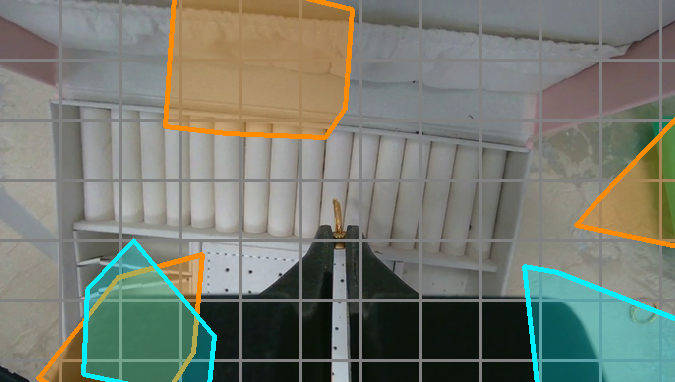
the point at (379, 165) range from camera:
177 mm.
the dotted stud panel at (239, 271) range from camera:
182 mm.
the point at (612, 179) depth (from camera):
244 mm.
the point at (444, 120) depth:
159 mm.
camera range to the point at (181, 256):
189 mm.
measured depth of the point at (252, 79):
156 mm.
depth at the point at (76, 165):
170 mm.
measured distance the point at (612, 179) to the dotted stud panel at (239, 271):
259 mm.
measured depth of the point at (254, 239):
176 mm.
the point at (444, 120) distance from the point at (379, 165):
39 mm.
